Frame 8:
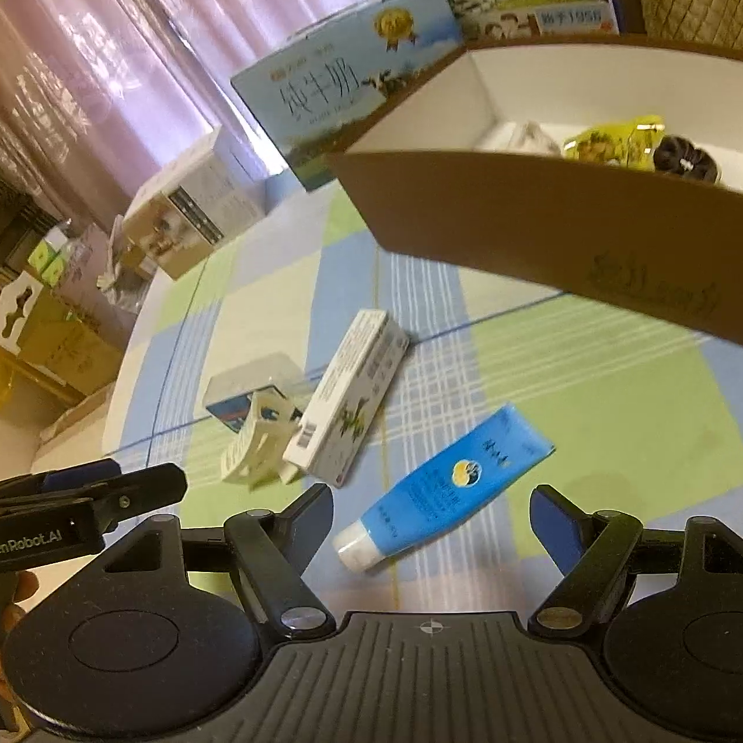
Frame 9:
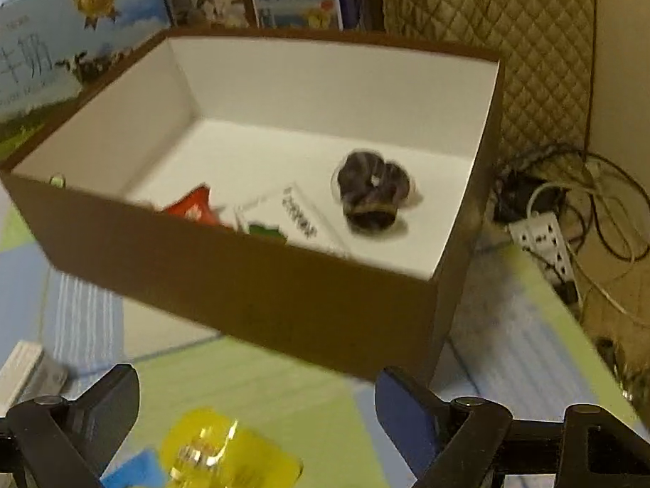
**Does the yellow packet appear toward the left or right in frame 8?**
Right.

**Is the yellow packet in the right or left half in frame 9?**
Left.

